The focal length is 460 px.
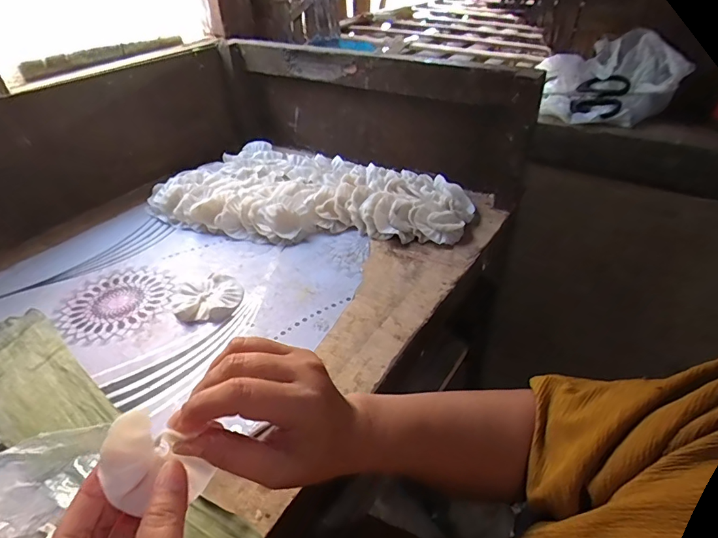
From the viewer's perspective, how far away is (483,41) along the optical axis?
933mm

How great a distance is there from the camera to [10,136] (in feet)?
1.946

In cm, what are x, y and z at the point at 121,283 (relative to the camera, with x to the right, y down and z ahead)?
(-28.4, 1.7, 54.4)

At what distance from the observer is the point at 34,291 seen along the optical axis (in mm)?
532

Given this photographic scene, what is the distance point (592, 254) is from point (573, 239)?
0.117ft

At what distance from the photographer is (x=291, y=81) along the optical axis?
2.504ft

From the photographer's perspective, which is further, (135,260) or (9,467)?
(135,260)

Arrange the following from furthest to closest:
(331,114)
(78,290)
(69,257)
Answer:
1. (331,114)
2. (69,257)
3. (78,290)

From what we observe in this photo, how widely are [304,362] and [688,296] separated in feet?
2.065

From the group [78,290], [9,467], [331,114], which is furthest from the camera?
[331,114]

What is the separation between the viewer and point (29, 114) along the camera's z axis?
608 mm

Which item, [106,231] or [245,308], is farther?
[106,231]

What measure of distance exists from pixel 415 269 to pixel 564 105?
34.1cm

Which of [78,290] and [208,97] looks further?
[208,97]

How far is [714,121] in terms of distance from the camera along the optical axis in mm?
568

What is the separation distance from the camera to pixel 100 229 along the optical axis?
658mm

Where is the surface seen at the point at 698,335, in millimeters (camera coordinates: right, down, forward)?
(502, 98, 675)

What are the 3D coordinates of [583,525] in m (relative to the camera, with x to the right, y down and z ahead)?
(0.128, 0.147, 0.260)

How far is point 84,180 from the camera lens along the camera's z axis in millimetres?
693

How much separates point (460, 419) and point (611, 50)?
549 millimetres

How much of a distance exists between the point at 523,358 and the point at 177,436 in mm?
692

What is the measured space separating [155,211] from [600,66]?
65.7cm

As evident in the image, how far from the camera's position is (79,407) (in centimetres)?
40.3
